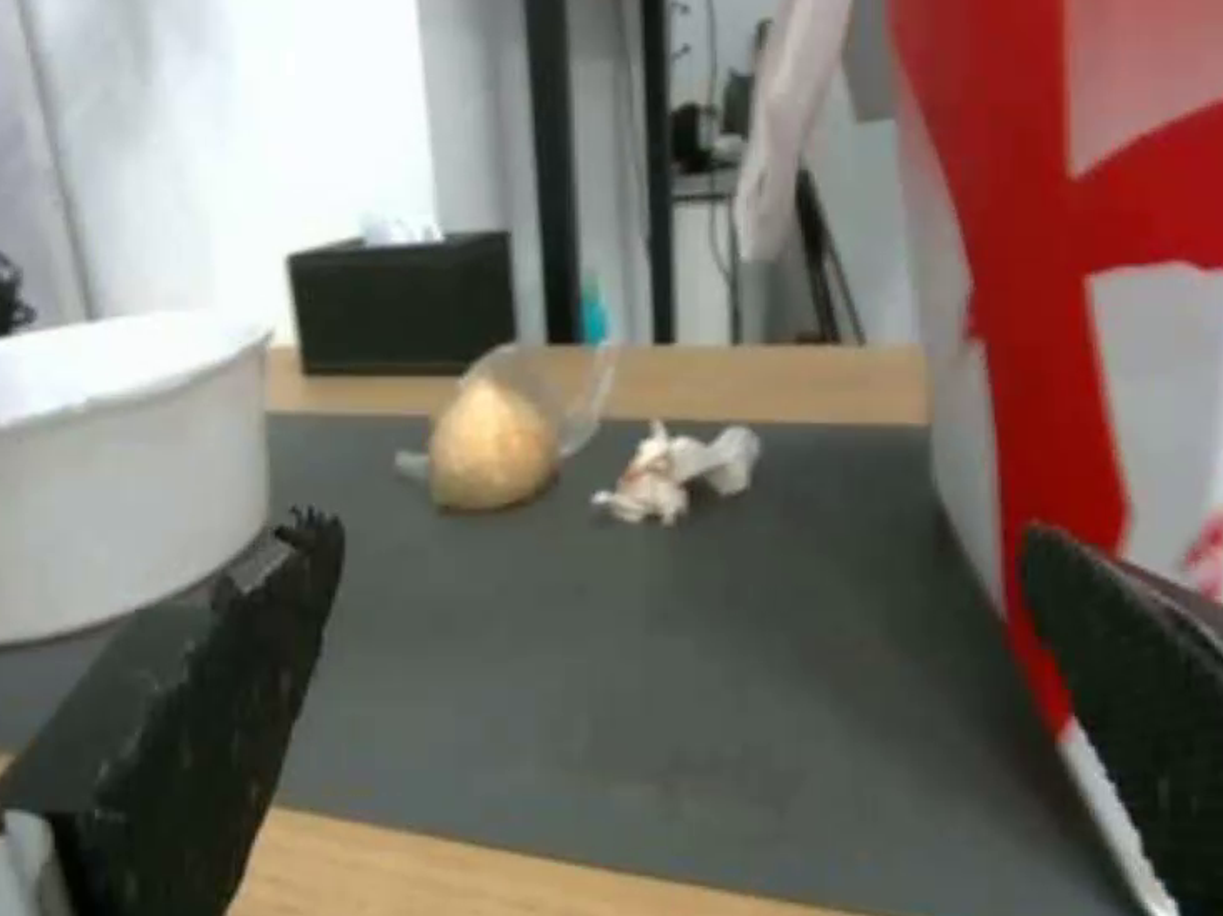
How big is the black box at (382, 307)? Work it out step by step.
Physical size ≈ 22.4 cm
Edges: (296, 313), (512, 299)
Size in the image = √((512 − 296)² + (313 − 299)²) = 216 px
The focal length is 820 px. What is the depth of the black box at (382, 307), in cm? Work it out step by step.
Distance = focal length × physical size ÷ size in the image = 820 × 22.4 ÷ 216 = 85.0 cm
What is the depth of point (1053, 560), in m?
0.118
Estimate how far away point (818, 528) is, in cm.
46.2
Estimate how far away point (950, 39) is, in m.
0.266
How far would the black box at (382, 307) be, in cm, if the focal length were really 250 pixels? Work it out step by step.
Distance = focal length × physical size ÷ size in the image = 250 × 22.4 ÷ 216 = 25.9 cm
